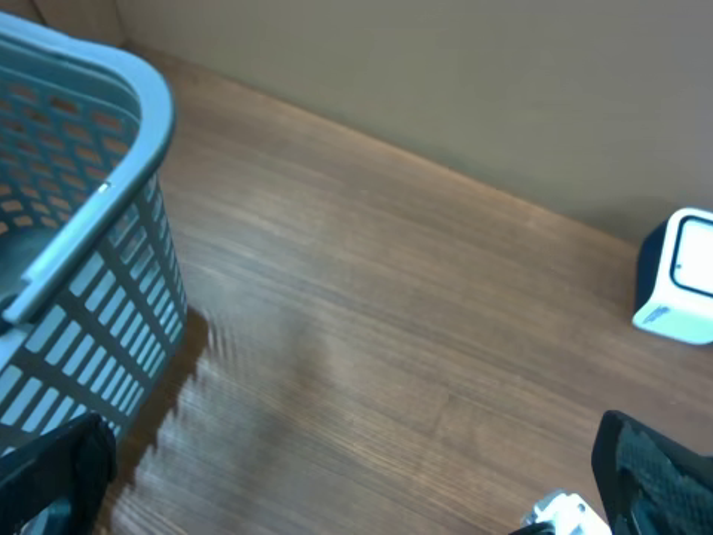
| the basket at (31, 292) left-right relation to gripper | Left. |
| distance from camera to the basket | 21.5 cm. |
